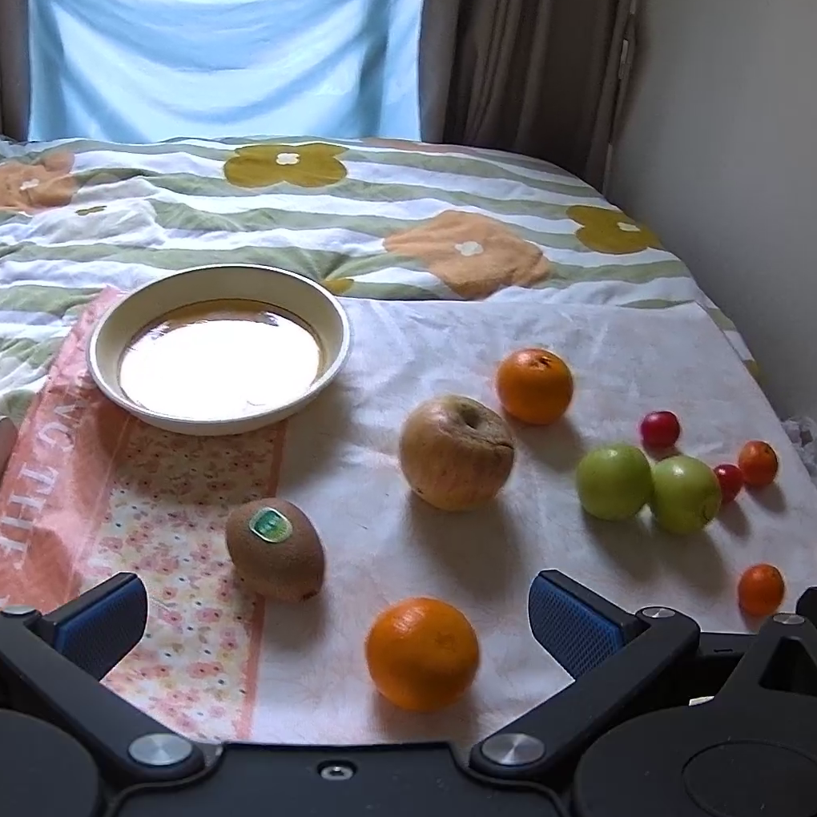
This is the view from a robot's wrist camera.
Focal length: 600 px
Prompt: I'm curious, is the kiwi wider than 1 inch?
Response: yes

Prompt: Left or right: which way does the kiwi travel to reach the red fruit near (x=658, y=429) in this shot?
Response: right

